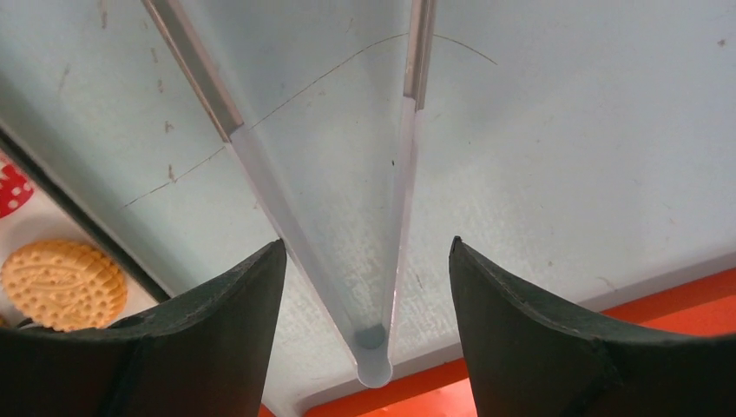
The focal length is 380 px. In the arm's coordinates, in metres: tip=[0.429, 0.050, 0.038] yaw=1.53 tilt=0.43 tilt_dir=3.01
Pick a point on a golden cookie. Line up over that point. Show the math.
Golden cookie: at (62, 278)
Where the gripper would land: (364, 219)
Gap right in the image ≈ -0.130 m
Gap up in the image ≈ -0.016 m
Image right, in the arm's axes = (cos(yaw), sin(yaw)) = (cos(1.53), sin(1.53)) = (0.041, 0.999)
Image up, in the arm's axes = (-sin(yaw), cos(yaw)) = (-0.999, 0.041)
Move = gap right * image right + gap up * image up = -0.130 * (0.041, 0.999) + (-0.016) * (-0.999, 0.041) = (0.011, -0.131) m
Goal = tip + move = (0.429, 0.050) + (0.011, -0.131) = (0.440, -0.081) m
Length of the move = sqrt(0.011^2 + (-0.131)^2) = 0.131 m
Lined up before the move (within 0.02 m)? 0.131 >= 0.02, so no
